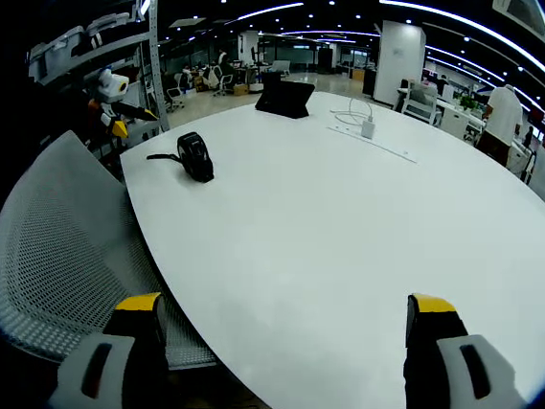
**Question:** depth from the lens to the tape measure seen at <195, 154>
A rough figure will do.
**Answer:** Roughly 36 centimetres.

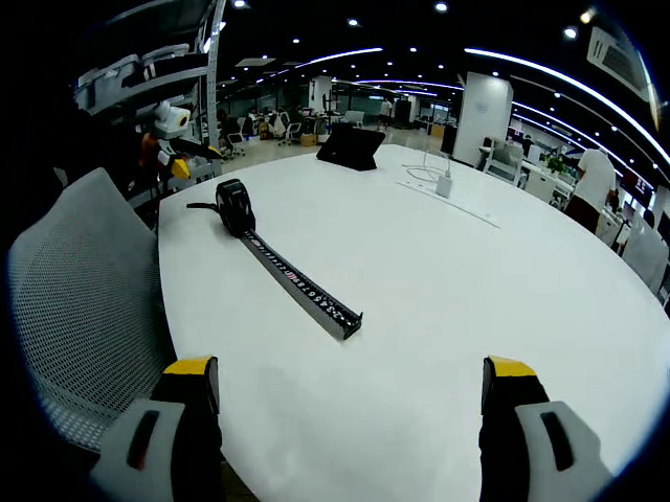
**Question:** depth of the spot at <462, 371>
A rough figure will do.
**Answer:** Roughly 17 centimetres.

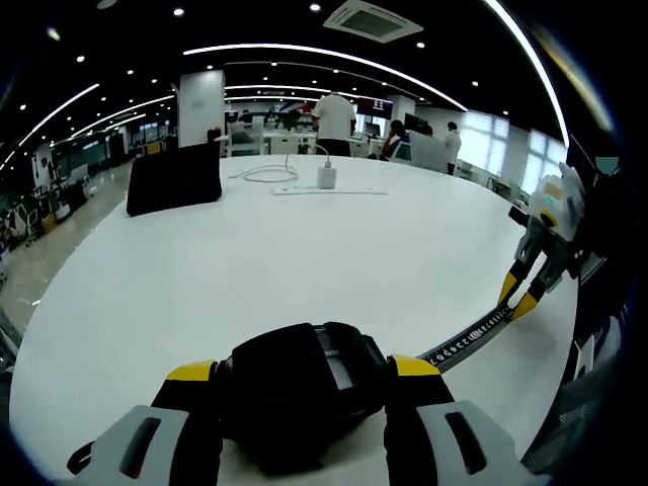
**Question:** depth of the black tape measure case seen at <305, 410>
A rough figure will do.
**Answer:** Roughly 6 centimetres.

